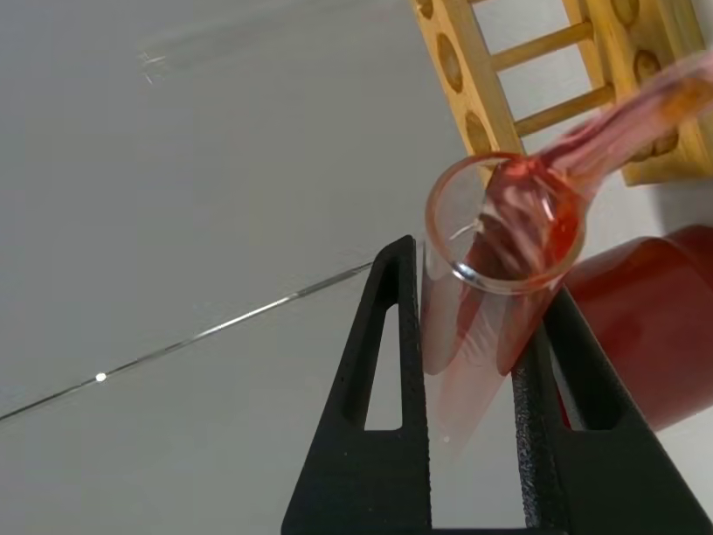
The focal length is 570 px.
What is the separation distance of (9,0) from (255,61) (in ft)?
0.520

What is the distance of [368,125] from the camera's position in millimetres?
407

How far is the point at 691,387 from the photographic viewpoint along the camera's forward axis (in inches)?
8.20

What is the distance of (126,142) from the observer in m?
0.400

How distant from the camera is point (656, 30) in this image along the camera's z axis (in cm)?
19.8

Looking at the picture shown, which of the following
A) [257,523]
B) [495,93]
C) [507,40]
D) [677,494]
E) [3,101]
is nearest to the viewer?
[677,494]

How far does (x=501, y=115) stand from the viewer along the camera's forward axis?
193 mm

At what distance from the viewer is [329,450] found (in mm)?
80

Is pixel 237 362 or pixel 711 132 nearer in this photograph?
pixel 711 132

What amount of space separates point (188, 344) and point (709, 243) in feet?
1.102

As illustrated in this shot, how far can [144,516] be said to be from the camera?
424 millimetres

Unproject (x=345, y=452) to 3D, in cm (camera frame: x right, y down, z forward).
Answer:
(-0.1, 2.6, 8.0)

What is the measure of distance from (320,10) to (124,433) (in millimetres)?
330

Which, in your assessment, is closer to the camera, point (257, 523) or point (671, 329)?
point (671, 329)

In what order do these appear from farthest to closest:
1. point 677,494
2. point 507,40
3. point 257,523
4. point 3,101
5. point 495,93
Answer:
point 257,523, point 3,101, point 507,40, point 495,93, point 677,494

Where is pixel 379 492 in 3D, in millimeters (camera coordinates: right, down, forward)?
(3, 30, 73)

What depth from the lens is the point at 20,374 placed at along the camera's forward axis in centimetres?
41.0

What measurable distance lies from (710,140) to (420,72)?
0.244 metres

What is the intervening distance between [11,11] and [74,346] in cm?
22.4

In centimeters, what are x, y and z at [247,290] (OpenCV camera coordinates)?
(-7.6, 1.7, 41.3)

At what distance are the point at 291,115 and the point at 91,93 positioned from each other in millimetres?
132

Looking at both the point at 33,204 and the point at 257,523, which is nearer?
the point at 33,204

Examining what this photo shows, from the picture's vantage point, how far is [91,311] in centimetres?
40.9
